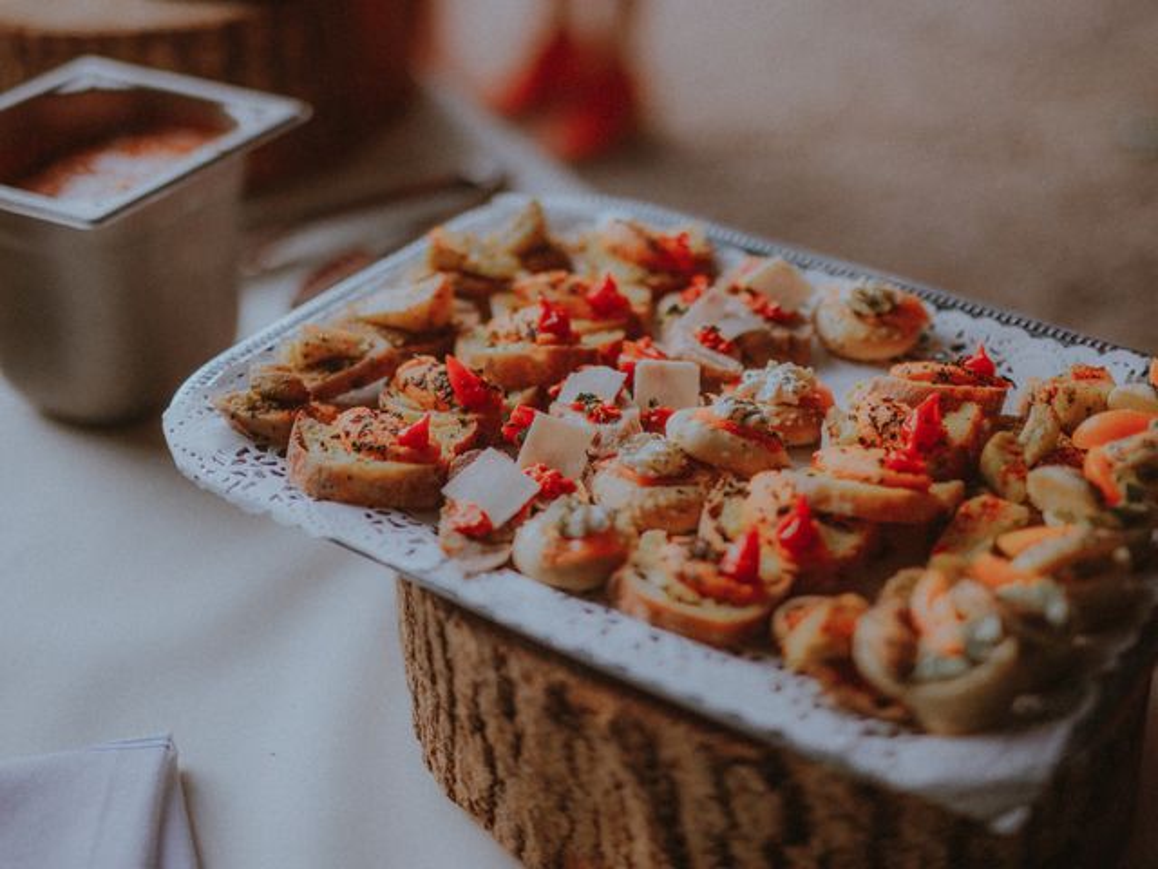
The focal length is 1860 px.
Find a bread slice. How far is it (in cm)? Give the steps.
Pixel: (871, 498)
Opposite edges: (753, 484), (956, 507)
Apparent span = √((956 − 753)² + (507 − 484)²) = 204 px
Actual span ≈ 6.4 cm
Depth = focal length × actual span / apparent span = 1860 × 6.4 / 204 = 58.4 cm
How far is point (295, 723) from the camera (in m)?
0.70
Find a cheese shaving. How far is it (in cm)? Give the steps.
Pixel: (493, 486)
Opposite edges: (449, 482), (538, 493)
Apparent span = √((538 − 449)² + (493 − 482)²) = 90 px
Actual span ≈ 2.9 cm
Depth = focal length × actual span / apparent span = 1860 × 2.9 / 90 = 59.9 cm
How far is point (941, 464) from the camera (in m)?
0.62
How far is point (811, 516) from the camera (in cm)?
58.5
